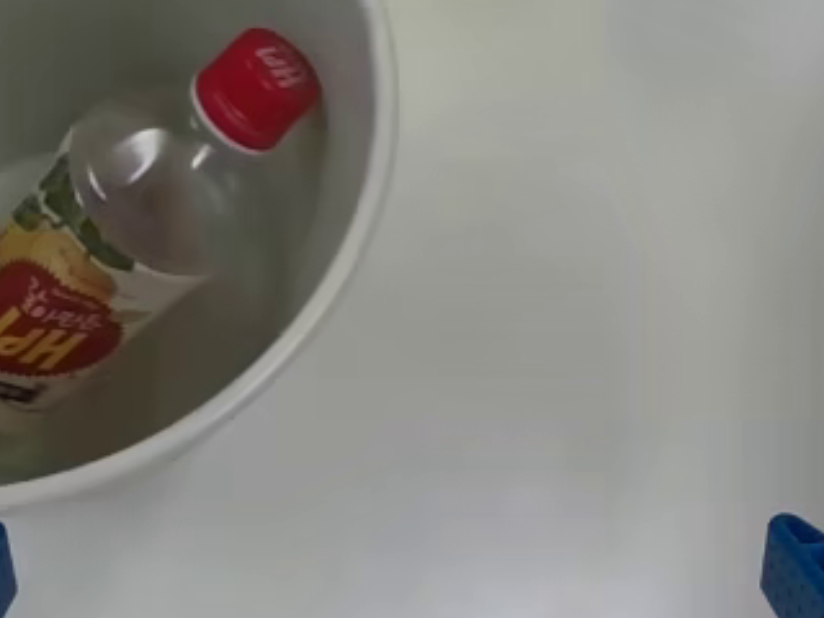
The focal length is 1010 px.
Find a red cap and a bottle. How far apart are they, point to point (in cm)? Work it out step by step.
Red cap: pixel (256, 91), depth ≈ 29.8 cm
Bottle: pixel (127, 212), depth ≈ 30.9 cm
Offset across the image ≈ 5.4 cm
Depth offset = 30.9 - 29.8 = 1.1 cm
Distance = √(offset across the image² + depth offset²) = √(5.4² + 1.1²) = 5.5 cm
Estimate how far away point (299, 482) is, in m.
0.448
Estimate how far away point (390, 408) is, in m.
0.465
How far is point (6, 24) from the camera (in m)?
0.370
